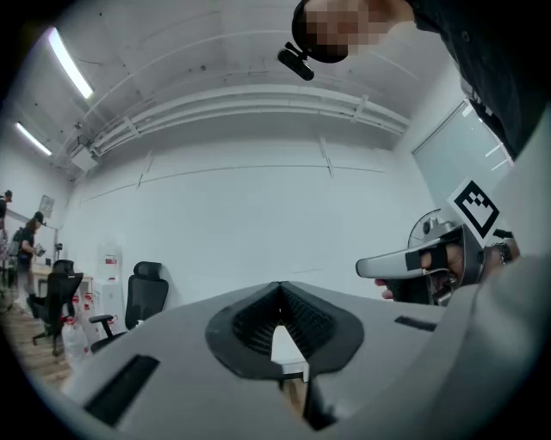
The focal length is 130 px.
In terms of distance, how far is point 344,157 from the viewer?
5.034 feet

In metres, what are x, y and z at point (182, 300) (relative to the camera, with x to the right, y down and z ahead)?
(-0.851, 0.750, 0.917)

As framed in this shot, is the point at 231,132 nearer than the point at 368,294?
No

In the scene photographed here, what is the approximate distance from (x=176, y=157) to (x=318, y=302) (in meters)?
2.120

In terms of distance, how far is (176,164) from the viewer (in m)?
1.381

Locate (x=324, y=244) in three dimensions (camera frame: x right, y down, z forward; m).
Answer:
(0.444, 0.243, 1.155)

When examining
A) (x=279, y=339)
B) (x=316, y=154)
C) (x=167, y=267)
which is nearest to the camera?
(x=279, y=339)

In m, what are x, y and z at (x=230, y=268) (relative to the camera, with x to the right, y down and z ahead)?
(-0.397, 0.434, 1.046)

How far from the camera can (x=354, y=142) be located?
1.673 m

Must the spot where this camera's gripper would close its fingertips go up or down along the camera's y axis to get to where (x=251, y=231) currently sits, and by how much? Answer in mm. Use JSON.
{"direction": "down", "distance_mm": 66}

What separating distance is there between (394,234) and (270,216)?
4.838 feet

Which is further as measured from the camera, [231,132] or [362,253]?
[231,132]

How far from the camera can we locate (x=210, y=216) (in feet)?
3.893

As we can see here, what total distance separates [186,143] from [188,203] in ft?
3.455

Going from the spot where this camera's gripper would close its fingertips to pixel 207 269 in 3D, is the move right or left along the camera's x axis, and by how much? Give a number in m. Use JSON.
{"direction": "left", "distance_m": 0.612}

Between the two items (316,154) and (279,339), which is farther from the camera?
(316,154)

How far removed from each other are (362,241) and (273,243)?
0.914 m

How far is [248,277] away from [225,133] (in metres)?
1.854

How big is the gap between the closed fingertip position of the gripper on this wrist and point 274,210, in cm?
113.3

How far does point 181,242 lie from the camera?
3.555ft

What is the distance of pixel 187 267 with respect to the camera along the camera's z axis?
40.06 inches

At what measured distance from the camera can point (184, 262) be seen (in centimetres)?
103.0

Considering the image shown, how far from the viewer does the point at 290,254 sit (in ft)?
3.649

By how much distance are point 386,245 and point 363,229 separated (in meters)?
0.361

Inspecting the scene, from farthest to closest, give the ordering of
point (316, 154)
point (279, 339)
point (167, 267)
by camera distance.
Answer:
point (316, 154)
point (167, 267)
point (279, 339)

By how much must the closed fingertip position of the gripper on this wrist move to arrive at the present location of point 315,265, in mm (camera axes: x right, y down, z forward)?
(340, 363, 982)

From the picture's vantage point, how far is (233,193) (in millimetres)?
1275
